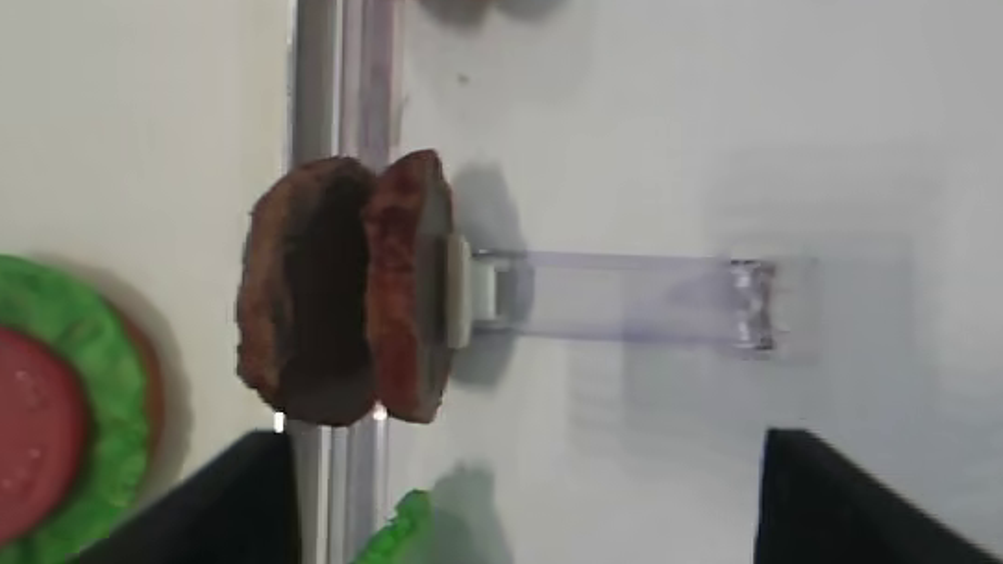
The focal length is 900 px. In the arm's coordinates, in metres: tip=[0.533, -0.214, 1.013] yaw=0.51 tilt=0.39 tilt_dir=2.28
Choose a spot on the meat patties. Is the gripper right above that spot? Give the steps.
Meat patties: at (341, 293)
Where the gripper would land: (569, 371)
Error right in the picture ≈ -0.074 m
Error up in the picture ≈ 0.030 m
Picture right, in the arm's axes = (cos(yaw), sin(yaw)) = (cos(0.51), sin(0.51)) = (0.873, 0.488)
Picture up, in the arm's axes = (-sin(yaw), cos(yaw)) = (-0.488, 0.873)
Move = error right × picture right + error up × picture up = -0.074 × (0.873, 0.488) + 0.030 × (-0.488, 0.873) = (-0.079, -0.010) m
Goal = tip + move = (0.533, -0.214) + (-0.079, -0.010) = (0.454, -0.224) m
Distance to move = √((-0.079)² + (-0.010)²) = 0.080 m
Lined up (within 0.02 m)? 0.080 ≥ 0.02, so no
